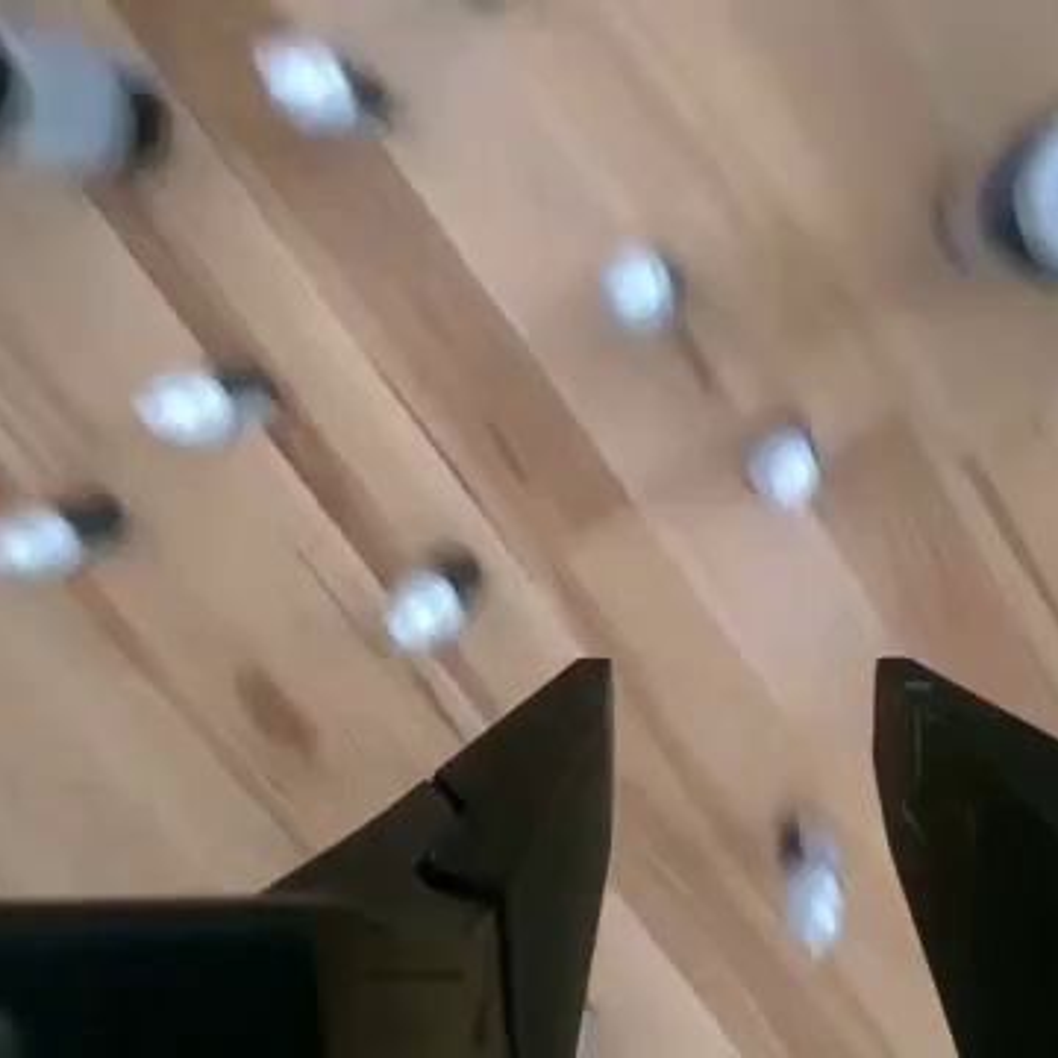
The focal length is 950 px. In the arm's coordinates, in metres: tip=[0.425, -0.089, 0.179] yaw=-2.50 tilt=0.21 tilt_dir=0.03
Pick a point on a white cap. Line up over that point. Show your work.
White cap: at (780, 465)
Spot straight below the gripper: (800, 479)
Error right in the image ~ -0.006 m
Error up in the image ~ 0.003 m
Image right, in the arm's axes = (cos(yaw), sin(yaw)) = (cos(-2.50), sin(-2.50)) = (-0.801, -0.598)
Image up, in the arm's axes = (-sin(yaw), cos(yaw)) = (0.598, -0.801)
Move = error right * image right + error up * image up = -0.006 * (-0.801, -0.598) + 0.003 * (0.598, -0.801) = (0.007, 0.001) m
New position = tip + move = (0.425, -0.089) + (0.007, 0.001) = (0.432, -0.088) m
Length of the move = sqrt(0.007**2 + 0.001**2) = 0.007 m
Already lined up (within 0.02 m)? 0.007 < 0.02, so yes
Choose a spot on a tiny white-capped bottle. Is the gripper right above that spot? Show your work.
Tiny white-capped bottle: at (198, 407)
Spot straight below the gripper: (800, 479)
Error right in the image ~ -0.169 m
Error up in the image ~ 0.015 m
Image right, in the arm's axes = (cos(yaw), sin(yaw)) = (cos(-2.50), sin(-2.50)) = (-0.801, -0.598)
Image up, in the arm's axes = (-sin(yaw), cos(yaw)) = (0.598, -0.801)
Move = error right * image right + error up * image up = -0.169 * (-0.801, -0.598) + 0.015 * (0.598, -0.801) = (0.144, 0.089) m
New position = tip + move = (0.425, -0.089) + (0.144, 0.089) = (0.569, 0.000) m
Length of the move = sqrt(0.144**2 + 0.089**2) = 0.169 m
Lined up (within 0.02 m)? 0.169 >= 0.02, so no
